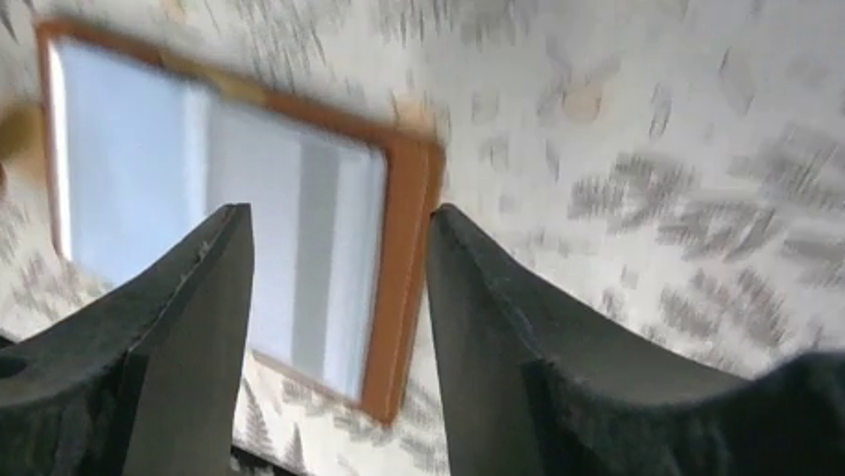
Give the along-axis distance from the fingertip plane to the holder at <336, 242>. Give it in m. Close to 0.04 meters.
